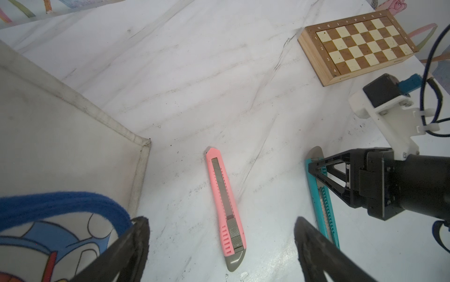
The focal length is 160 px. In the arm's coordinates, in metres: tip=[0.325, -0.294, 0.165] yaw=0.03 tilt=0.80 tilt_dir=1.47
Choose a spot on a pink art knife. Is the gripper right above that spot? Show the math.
Pink art knife: pixel (225, 202)
Where the gripper would land: (210, 207)
Offset right in the image ≈ 0.022 m
Offset up in the image ≈ 0.006 m
Image right, in the arm's axes = (cos(yaw), sin(yaw)) = (cos(0.03), sin(0.03)) = (1.000, 0.030)
Image up, in the arm's axes = (-sin(yaw), cos(yaw)) = (-0.030, 1.000)
Move = offset right × image right + offset up × image up = 0.022 × (1.000, 0.030) + 0.006 × (-0.030, 1.000) = (0.022, 0.007) m
New position = tip + move = (0.325, -0.294) + (0.022, 0.007) = (0.347, -0.287) m
Length of the move = √(0.022² + 0.007²) = 0.023 m
Lined up (within 0.02 m)? 0.023 ≥ 0.02, so no
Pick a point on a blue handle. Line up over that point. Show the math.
Blue handle: pixel (61, 205)
Where the gripper would land: (210, 207)
Offset right in the image ≈ -0.095 m
Offset up in the image ≈ 0.012 m
Image right, in the arm's axes = (cos(yaw), sin(yaw)) = (cos(0.03), sin(0.03)) = (1.000, 0.030)
Image up, in the arm's axes = (-sin(yaw), cos(yaw)) = (-0.030, 1.000)
Move = offset right × image right + offset up × image up = -0.095 × (1.000, 0.030) + 0.012 × (-0.030, 1.000) = (-0.095, 0.009) m
New position = tip + move = (0.325, -0.294) + (-0.095, 0.009) = (0.230, -0.285) m
Length of the move = √((-0.095)² + 0.009²) = 0.095 m
Lined up before moving (within 0.02 m)? 0.095 ≥ 0.02, so no
